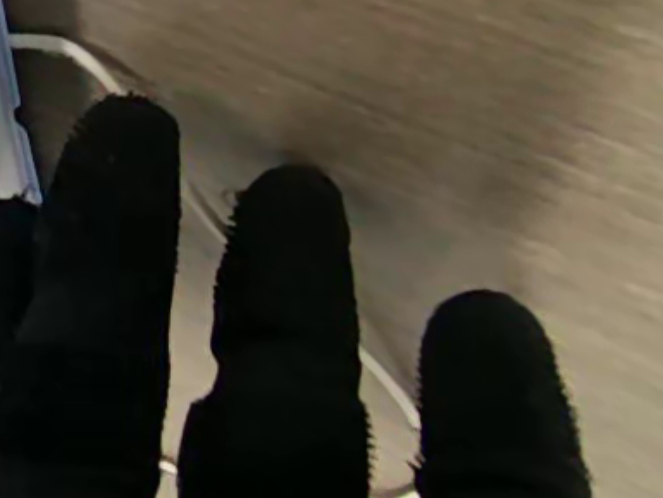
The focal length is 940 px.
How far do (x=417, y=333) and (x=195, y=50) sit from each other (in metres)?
0.060

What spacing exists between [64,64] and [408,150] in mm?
55

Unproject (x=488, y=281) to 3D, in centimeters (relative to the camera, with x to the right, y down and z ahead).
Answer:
(2.1, 0.4, 15.5)

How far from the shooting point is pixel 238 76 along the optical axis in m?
0.142

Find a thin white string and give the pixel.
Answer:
[83, 61]

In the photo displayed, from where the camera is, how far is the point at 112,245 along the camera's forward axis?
104 millimetres

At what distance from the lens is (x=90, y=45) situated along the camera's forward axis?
0.147 metres

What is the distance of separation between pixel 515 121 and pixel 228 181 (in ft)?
0.153

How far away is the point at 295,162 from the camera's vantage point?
0.151 meters

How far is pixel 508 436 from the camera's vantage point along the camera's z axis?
113mm

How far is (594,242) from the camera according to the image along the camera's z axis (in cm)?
14.4

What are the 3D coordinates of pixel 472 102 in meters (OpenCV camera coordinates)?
(0.017, -0.020, 0.134)

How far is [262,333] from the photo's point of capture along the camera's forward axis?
0.366 ft

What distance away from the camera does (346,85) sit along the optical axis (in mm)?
138
